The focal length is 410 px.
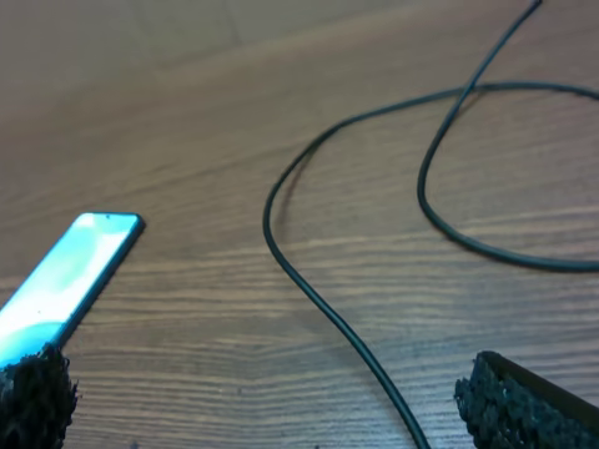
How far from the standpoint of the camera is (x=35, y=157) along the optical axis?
487mm

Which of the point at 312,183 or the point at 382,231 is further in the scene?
the point at 312,183

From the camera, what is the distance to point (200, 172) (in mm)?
362

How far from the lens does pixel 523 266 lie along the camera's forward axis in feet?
0.717

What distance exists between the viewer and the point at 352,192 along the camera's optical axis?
292mm

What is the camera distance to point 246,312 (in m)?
0.243

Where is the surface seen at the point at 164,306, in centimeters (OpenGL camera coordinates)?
(-9.0, -5.4, -26.3)

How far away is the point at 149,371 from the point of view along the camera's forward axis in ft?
0.759

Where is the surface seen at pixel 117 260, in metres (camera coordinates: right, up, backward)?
(-0.139, -0.027, -0.301)

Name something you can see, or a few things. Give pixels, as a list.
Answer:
- black cable [267,223]

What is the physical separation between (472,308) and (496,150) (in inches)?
5.05

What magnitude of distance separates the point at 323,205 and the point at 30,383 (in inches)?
9.09

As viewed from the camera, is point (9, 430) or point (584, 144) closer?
point (9, 430)

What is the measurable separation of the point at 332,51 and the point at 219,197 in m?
0.244

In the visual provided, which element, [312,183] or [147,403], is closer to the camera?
[147,403]

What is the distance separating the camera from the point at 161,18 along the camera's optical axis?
1.735ft

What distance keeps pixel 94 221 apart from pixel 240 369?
0.205 m

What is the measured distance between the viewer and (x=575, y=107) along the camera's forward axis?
29.3 cm
